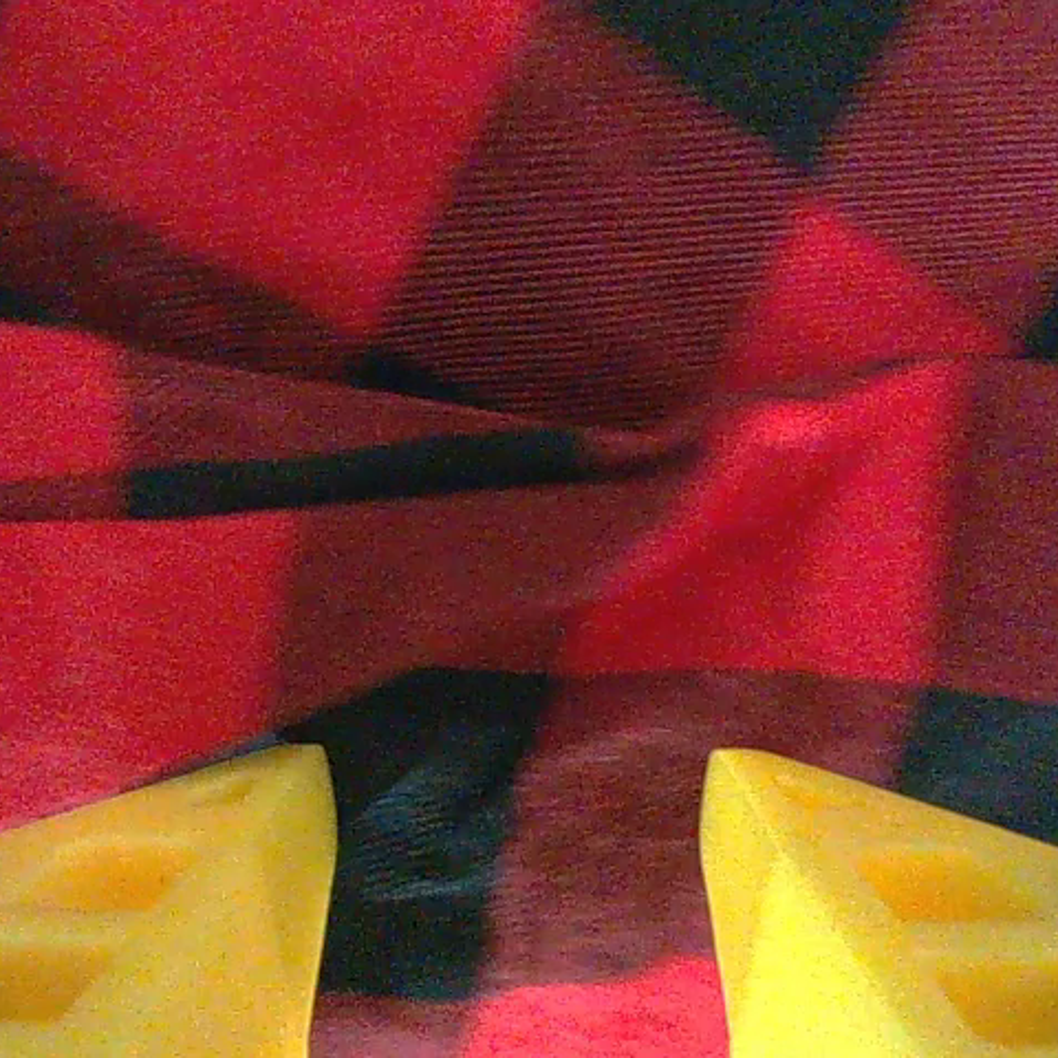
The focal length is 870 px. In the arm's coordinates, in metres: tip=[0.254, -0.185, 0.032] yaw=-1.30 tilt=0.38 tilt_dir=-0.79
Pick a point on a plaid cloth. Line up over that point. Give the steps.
Plaid cloth: pixel (882, 252)
Where the gripper would land: (519, 793)
Gap right in the image ≈ 0.051 m
Gap up in the image ≈ 0.056 m
Image right, in the arm's axes = (cos(yaw), sin(yaw)) = (cos(-1.30), sin(-1.30)) = (0.267, -0.964)
Image up, in the arm's axes = (-sin(yaw), cos(yaw)) = (0.964, 0.267)
Move = gap right · image right + gap up · image up = 0.051 · (0.267, -0.964) + 0.056 · (0.964, 0.267) = (0.068, -0.034) m
Target = tip + move = (0.254, -0.185) + (0.068, -0.034) = (0.322, -0.219) m
Length of the move = √(0.068² + (-0.034)²) = 0.076 m
Already lined up (within 0.02 m)? 0.076 ≥ 0.02, so no
